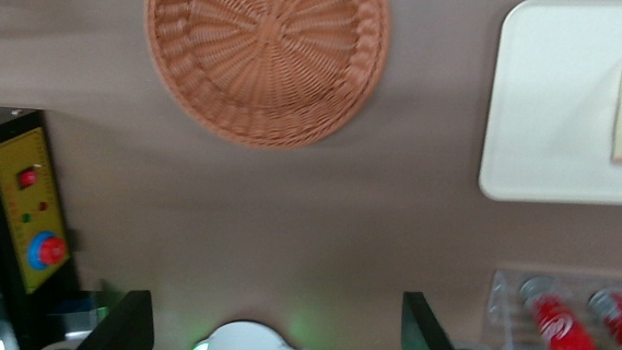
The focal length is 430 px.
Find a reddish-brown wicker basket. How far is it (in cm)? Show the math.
Pixel: (269, 13)
Opposite edges: (147, 20), (388, 20)
Size in pixels = 388 - 147 = 241 px
Physical size ≈ 28.7 cm
Distance = focal length × physical size / size in pixels = 430 × 28.7 / 241 = 51.2 cm
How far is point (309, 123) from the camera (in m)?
0.553
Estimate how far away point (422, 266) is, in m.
0.662
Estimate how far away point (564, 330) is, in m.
0.564
